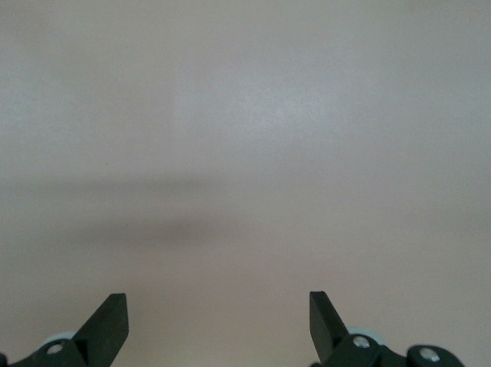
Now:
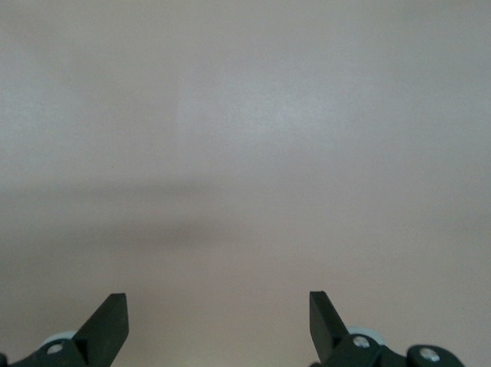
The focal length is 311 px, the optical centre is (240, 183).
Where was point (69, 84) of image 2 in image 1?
[61, 78]
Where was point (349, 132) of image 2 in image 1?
[352, 128]
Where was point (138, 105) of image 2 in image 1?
[134, 100]
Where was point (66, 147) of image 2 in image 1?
[59, 143]
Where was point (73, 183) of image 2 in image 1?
[67, 180]
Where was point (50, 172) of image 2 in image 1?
[43, 169]
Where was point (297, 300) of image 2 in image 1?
[297, 300]
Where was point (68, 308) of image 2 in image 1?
[62, 308]
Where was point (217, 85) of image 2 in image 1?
[215, 79]
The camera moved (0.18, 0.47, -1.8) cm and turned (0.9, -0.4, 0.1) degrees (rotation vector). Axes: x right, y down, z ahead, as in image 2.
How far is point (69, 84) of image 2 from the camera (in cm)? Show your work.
In image 1: (61, 78)
Lens distortion: small
Corrected for the turn = (61, 78) rotated by (-0.9, 0.4, -0.1) degrees = (65, 84)
Disparity in x = 65 − 69 = -4 px, too small to triangulate
Depth by eye ≈ 58.6 cm
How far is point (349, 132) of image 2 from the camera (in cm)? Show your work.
In image 1: (352, 128)
Lens distortion: small
Corrected for the turn = (352, 128) rotated by (-0.9, 0.4, -0.1) degrees = (354, 133)
Disparity in x = 354 − 349 = 5 px, too small to triangulate
Depth by eye ≈ 62.0 cm
